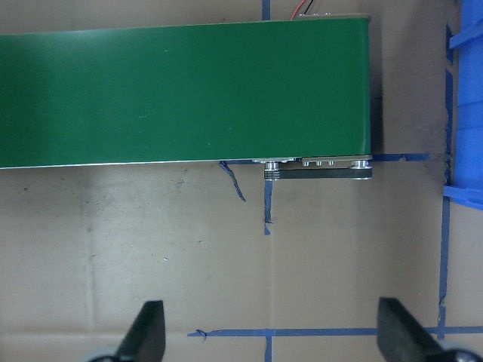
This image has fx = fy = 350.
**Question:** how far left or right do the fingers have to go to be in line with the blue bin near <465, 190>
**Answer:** 10.0 inches right

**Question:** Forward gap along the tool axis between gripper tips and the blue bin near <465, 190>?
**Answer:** approx. 10.4 inches

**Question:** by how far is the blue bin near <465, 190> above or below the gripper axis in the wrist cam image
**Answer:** 0.7 inches up

